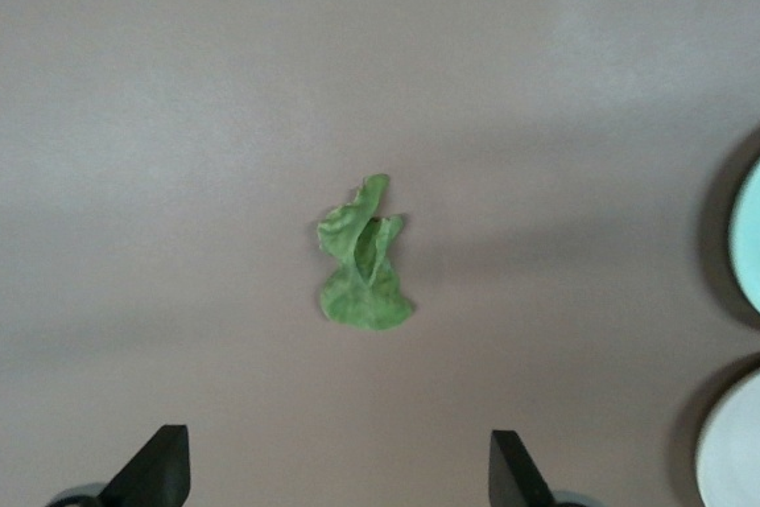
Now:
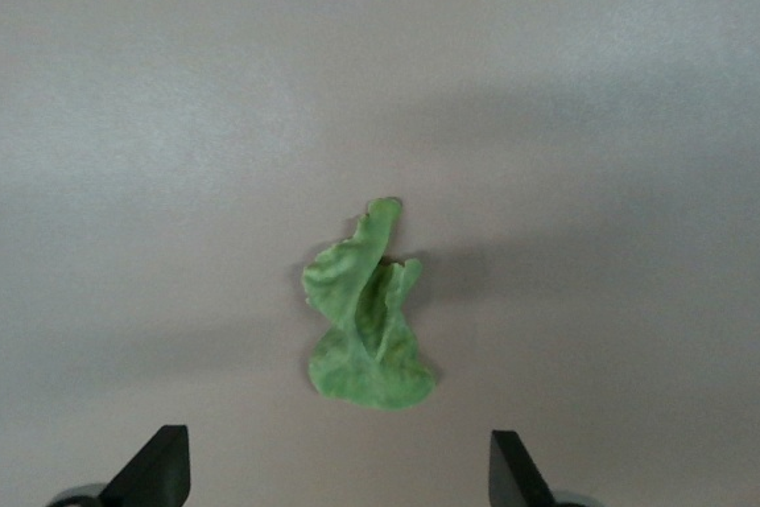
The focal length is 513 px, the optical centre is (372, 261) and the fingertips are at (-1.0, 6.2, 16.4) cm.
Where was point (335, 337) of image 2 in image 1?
[340, 273]
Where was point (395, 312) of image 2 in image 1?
[382, 252]
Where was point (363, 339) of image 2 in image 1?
[360, 271]
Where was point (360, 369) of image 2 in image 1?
[357, 297]
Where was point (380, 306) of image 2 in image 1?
[372, 248]
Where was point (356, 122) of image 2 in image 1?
[358, 120]
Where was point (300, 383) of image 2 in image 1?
[312, 311]
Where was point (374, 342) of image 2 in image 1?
[367, 273]
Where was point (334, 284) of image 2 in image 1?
[340, 232]
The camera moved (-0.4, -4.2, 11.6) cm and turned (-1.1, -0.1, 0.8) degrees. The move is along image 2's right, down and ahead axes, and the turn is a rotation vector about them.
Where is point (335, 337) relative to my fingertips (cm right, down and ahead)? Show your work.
Same point in image 1: (340, 273)
Lens distortion: small
With the camera's turn undone = (340, 273) rotated by (1.1, 0.1, -0.8) degrees = (341, 264)
Disparity in y = 264 - 337 = -73 px
Pixels from centre = 264 - 261 = 3 px
Depth = (focal length * move down - pixels from centre * move ahead) / disparity = (513 * (-4.2) - 3 * 11.6) / (-73) = (-2154.6 - 34.8) / (-73) = -2189.4 / (-73) = 30.0 cm
Right of the camera = (x - centre x) * depth / focal length = (335 - 372) * 30.0 / 513 = -2.2 cm
Down from the camera = (y - centre y) * depth / focal length = (337 - 261) * 30.0 / 513 = 4.4 cm
From the fingertips = (right, down, depth) - fingertips = (-2.2, 4.4, 30.0) - (-1.0, 6.2, 16.4) = (-1.2, -1.8, 13.6) cm
Would the fingertips close on that exact spot? no
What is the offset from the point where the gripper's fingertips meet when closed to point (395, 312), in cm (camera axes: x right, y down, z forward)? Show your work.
Same point in image 1: (382, 252)
Lens distortion: small
With the camera's turn undone = (382, 252) rotated by (1.1, 0.1, -0.8) degrees = (383, 242)
Disparity in y = 242 - 312 = -70 px
Pixels from centre = 242 - 261 = -19 px
Depth = (focal length * move down - pixels from centre * move ahead) / disparity = (513 * (-4.2) - (-19) * 11.6) / (-70) = (-2154.6 - (-220.4)) / (-70) = -1934.2 / (-70) = 27.6 cm
Right of the camera = (x - centre x) * depth / focal length = (395 - 372) * 27.6 / 513 = 1.2 cm
Down from the camera = (y - centre y) * depth / focal length = (312 - 261) * 27.6 / 513 = 2.7 cm
From the fingertips = (right, down, depth) - fingertips = (1.2, 2.7, 27.6) - (-1.0, 6.2, 16.4) = (2.2, -3.5, 11.2) cm
Would the fingertips close on that exact spot? no
